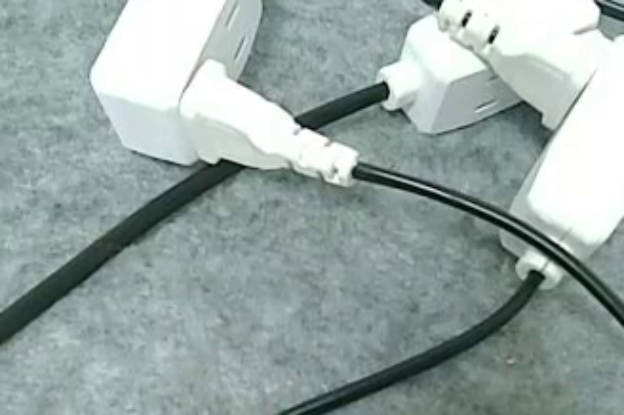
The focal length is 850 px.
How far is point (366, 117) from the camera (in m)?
0.226
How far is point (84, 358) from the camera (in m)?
0.180
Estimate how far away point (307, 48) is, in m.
0.236
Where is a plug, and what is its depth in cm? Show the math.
Pixel: (265, 134)
Opposite edges: (184, 94), (315, 178)
Apparent span = √((315 − 184)² + (178 − 94)²) = 156 px
Actual span ≈ 3.3 cm
Depth = focal length × actual span / apparent span = 850 × 3.3 / 156 = 18.0 cm
